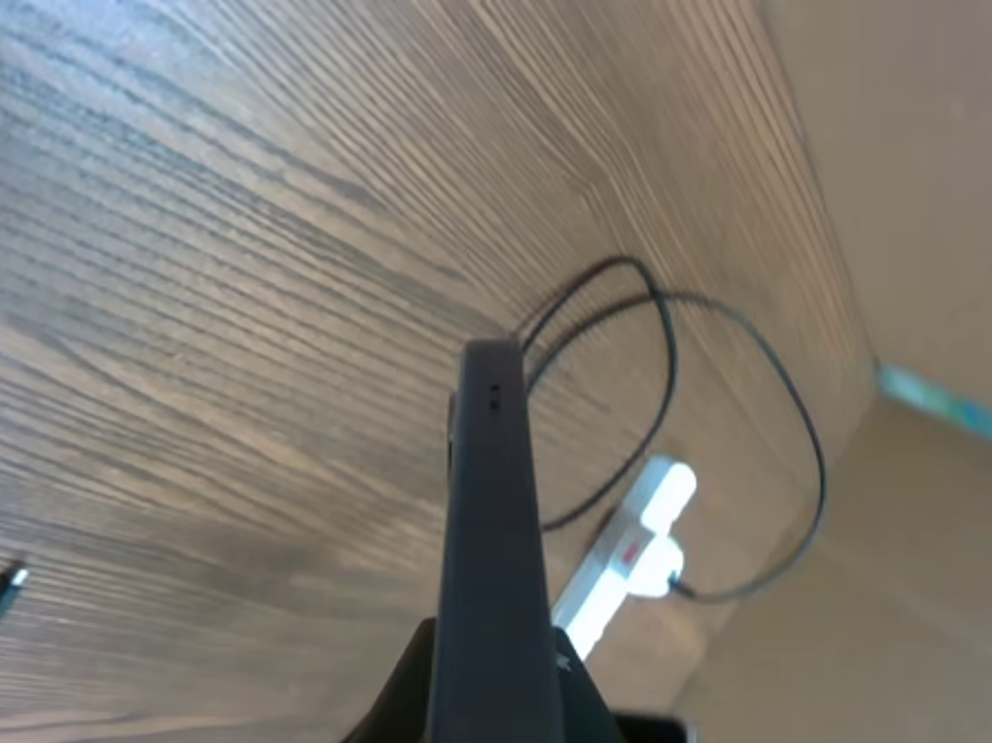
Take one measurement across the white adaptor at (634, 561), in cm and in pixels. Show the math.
Real span ≈ 6.7 cm
Endpoints: (599, 538), (670, 584)
Span in pixels = sqrt((670 - 599)^2 + (584 - 538)^2) = 85 px
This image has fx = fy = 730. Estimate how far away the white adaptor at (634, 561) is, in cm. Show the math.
Distance from the camera = focal length * real span / span in pixels = 730 * 6.7 / 85 = 57.5 cm
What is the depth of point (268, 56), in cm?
27.7
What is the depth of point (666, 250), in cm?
49.7
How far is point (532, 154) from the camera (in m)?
0.384
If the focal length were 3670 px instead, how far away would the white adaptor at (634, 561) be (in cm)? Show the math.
Distance from the camera = focal length * real span / span in pixels = 3670 * 6.7 / 85 = 289.3 cm
